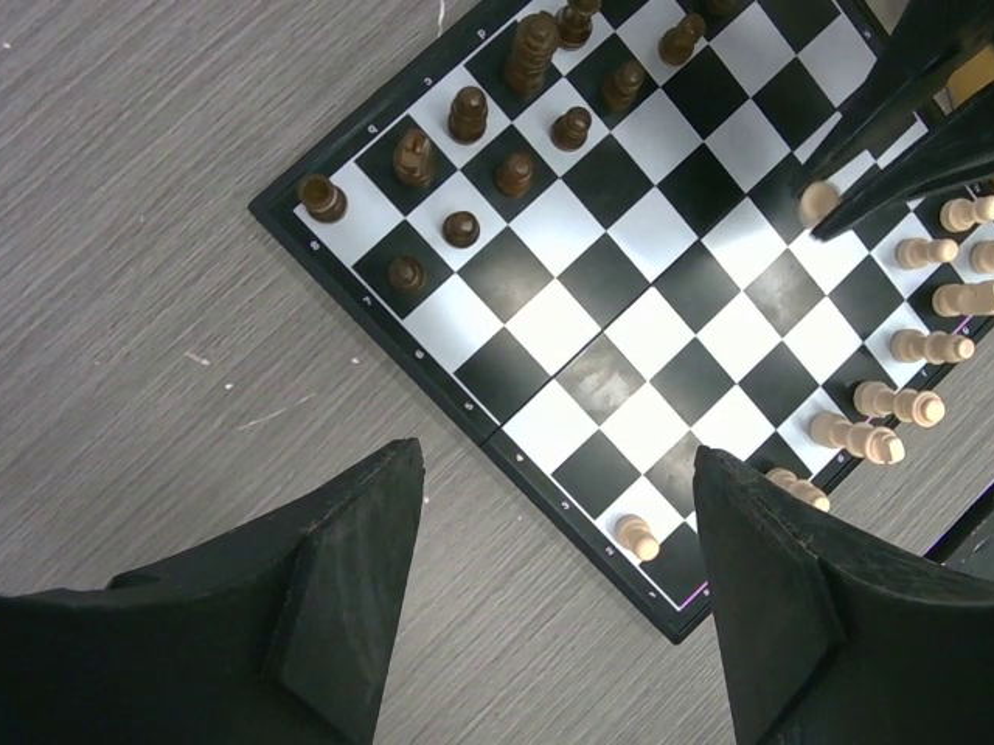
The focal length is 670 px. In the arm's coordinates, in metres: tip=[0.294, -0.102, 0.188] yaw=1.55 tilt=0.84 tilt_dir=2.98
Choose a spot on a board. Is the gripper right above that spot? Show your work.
Board: at (640, 334)
Spot straight below the gripper: (502, 400)
Offset right in the image ≈ 0.065 m
Offset up in the image ≈ 0.030 m
Image right, in the arm's axes = (cos(yaw), sin(yaw)) = (cos(1.55), sin(1.55)) = (0.021, 1.000)
Image up, in the arm's axes = (-sin(yaw), cos(yaw)) = (-1.000, 0.021)
Move = offset right * image right + offset up * image up = 0.065 * (0.021, 1.000) + 0.030 * (-1.000, 0.021) = (-0.029, 0.066) m
Goal = tip + move = (0.294, -0.102) + (-0.029, 0.066) = (0.265, -0.036) m
Distance to move = sqrt((-0.029)^2 + 0.066^2) = 0.072 m
Lined up (within 0.02 m)? 0.072 >= 0.02, so no
